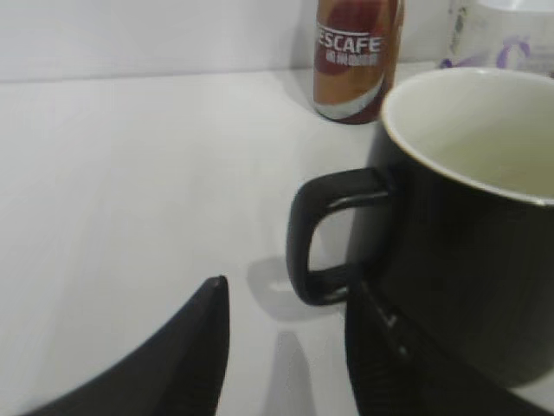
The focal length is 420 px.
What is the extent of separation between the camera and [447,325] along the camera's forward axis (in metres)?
0.133

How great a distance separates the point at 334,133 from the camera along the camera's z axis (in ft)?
0.947

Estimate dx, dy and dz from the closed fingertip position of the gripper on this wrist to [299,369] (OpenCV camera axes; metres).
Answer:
(0.006, 0.029, 0.037)

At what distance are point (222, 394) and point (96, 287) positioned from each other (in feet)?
0.252

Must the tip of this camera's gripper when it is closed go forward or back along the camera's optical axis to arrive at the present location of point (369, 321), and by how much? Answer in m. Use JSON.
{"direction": "back", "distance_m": 0.027}

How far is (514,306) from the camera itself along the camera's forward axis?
0.388ft

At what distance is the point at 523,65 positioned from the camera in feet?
0.711

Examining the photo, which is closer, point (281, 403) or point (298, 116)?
point (281, 403)

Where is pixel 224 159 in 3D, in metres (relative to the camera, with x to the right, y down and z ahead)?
(-0.033, -0.022, 0.265)

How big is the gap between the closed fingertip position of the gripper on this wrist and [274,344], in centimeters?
5.1

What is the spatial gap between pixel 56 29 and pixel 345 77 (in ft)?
0.746

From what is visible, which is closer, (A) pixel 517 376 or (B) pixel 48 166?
(A) pixel 517 376

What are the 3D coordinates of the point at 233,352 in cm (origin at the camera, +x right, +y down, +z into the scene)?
(-1.7, 6.0, 16.3)

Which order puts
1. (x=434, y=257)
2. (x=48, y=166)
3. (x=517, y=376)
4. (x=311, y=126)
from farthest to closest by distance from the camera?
1. (x=311, y=126)
2. (x=48, y=166)
3. (x=517, y=376)
4. (x=434, y=257)

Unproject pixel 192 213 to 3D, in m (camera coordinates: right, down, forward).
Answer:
(-0.045, 0.011, 0.226)

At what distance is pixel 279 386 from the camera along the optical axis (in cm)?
15.2

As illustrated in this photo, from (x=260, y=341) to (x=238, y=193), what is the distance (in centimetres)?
9.3

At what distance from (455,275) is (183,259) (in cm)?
12.3

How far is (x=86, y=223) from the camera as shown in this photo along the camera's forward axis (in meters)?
0.221

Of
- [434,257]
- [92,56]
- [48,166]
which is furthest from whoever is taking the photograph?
[92,56]

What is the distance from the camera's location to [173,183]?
246mm

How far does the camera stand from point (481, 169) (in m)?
0.178

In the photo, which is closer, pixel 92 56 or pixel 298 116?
pixel 298 116

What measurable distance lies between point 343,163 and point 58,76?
0.252 metres

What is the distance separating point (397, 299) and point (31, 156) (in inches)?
9.36

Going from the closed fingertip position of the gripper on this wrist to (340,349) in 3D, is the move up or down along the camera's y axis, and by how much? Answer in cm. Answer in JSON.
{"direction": "down", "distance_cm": 2.4}

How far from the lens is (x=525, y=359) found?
0.136m
